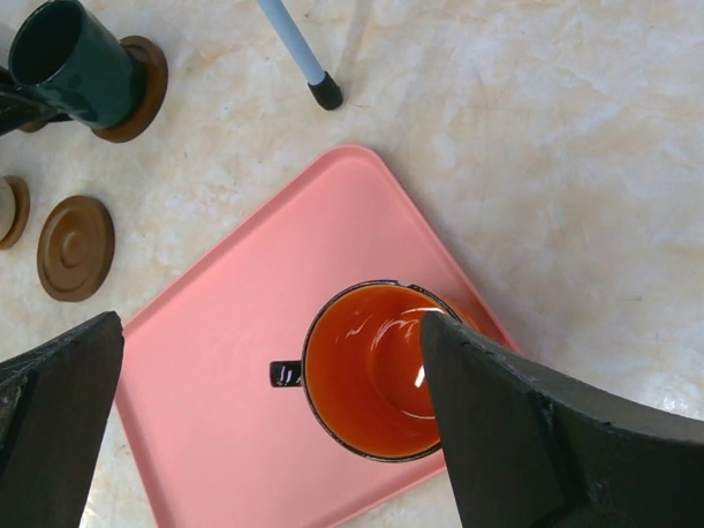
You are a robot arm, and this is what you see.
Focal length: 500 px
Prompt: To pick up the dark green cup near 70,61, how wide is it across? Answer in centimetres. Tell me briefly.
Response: Maybe 8.3 cm.

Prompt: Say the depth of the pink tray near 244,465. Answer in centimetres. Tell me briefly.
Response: 37.4 cm, roughly.

